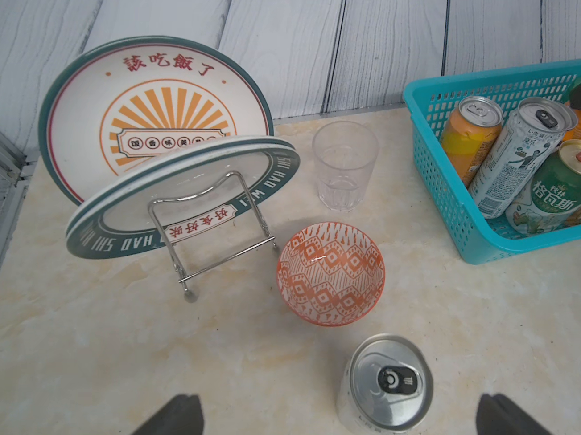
From the fingertips, the distance to the orange patterned bowl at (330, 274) comes to 0.266 metres.
For alignment with the white can at (387, 383), the direction of travel is right.
Measured along the approach axis, the fingertips are short of the white can at (387, 383) by 0.063 metres.
